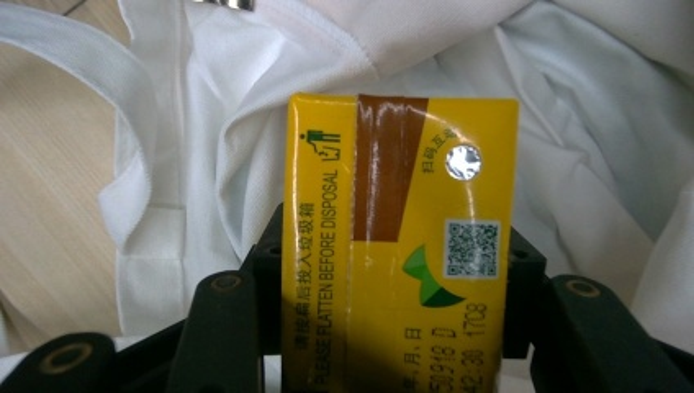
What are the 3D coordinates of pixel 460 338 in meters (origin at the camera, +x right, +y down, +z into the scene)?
(0.023, 0.028, 0.069)

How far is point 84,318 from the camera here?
172mm

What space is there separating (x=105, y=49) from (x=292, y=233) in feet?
0.348

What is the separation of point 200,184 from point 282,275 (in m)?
0.090

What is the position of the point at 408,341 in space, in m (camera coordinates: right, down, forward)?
(0.012, 0.028, 0.070)

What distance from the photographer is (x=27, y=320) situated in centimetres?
17.1

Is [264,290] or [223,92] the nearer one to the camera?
[264,290]

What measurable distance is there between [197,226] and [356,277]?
101 millimetres

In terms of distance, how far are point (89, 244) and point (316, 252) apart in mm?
157

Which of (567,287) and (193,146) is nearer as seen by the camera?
(567,287)

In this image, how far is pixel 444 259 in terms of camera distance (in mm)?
68

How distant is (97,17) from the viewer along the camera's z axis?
0.170 meters

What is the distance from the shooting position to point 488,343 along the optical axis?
0.069 m

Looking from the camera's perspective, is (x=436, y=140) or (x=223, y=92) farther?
(x=223, y=92)

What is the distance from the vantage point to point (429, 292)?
6.9cm

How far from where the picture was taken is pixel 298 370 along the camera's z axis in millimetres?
72

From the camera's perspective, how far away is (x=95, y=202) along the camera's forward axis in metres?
0.171
